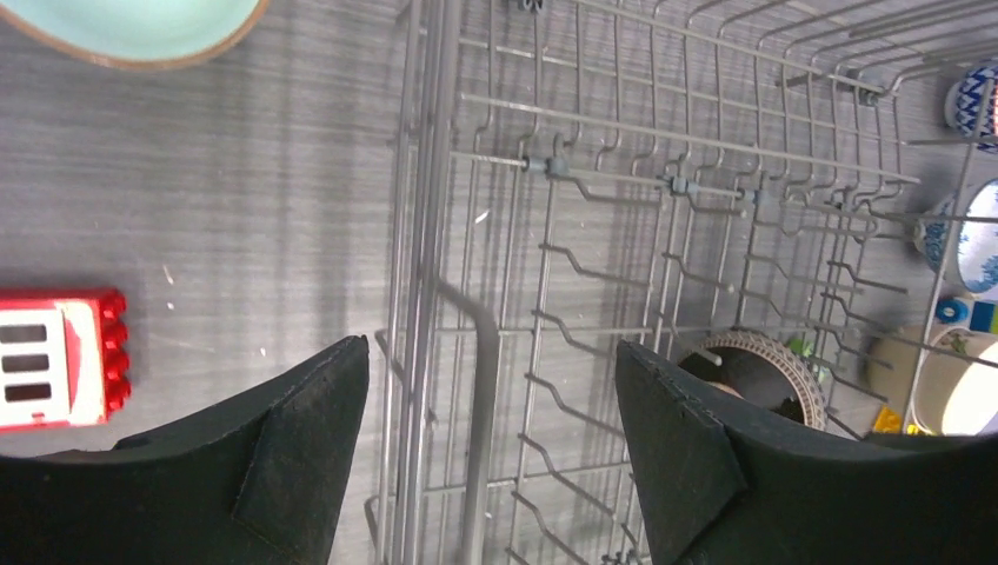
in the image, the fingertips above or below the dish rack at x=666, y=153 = below
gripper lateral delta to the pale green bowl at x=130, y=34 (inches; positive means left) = +6.2
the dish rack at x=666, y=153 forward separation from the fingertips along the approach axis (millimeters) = 255
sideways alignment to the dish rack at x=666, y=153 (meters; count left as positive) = -0.135
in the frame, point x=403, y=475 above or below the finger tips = below
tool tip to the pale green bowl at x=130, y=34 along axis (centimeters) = 14.3
